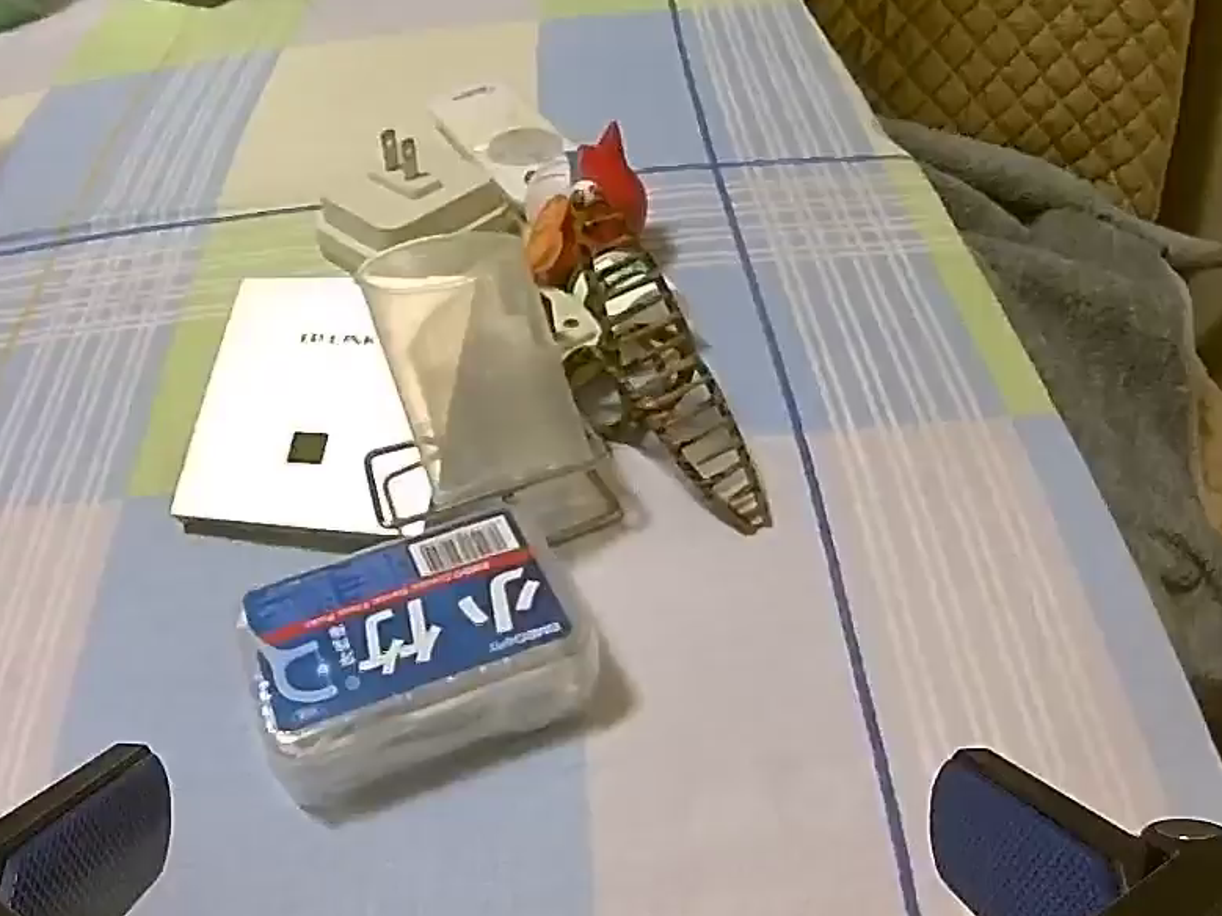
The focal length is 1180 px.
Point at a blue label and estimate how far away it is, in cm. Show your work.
Location: (356, 634)
Opposite edges: (256, 669), (541, 571)
Size in pixels = sqrt((541 - 256)^2 + (669 - 571)^2) = 301 px
Real size: about 7.6 cm
Distance from the camera = focal length * real size / size in pixels = 1180 * 7.6 / 301 = 29.8 cm
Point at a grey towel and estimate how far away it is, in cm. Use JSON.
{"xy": [1087, 287], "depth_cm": 76.3}
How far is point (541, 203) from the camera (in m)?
0.421
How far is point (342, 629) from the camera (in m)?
0.287
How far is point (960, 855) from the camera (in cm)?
12.0
